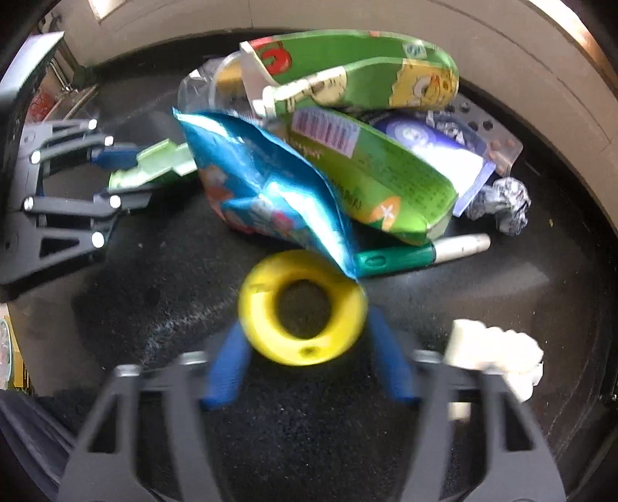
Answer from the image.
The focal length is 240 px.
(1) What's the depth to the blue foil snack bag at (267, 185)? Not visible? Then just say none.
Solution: 9.4 cm
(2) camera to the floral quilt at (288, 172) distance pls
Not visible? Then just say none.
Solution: none
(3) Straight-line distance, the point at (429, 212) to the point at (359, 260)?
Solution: 4.6 cm
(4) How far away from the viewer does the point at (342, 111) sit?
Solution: 11.0 cm
